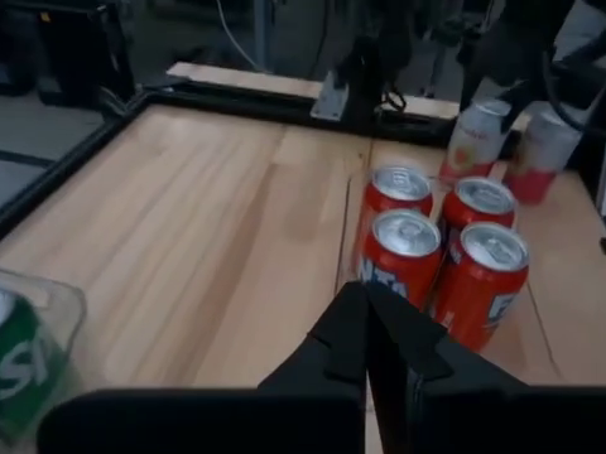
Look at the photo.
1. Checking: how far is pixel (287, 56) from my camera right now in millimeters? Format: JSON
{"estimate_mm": 2885}
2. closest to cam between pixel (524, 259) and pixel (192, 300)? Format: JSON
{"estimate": "pixel (524, 259)"}
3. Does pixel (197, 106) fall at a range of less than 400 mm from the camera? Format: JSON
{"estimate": false}
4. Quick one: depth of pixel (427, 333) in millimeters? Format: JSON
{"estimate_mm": 73}
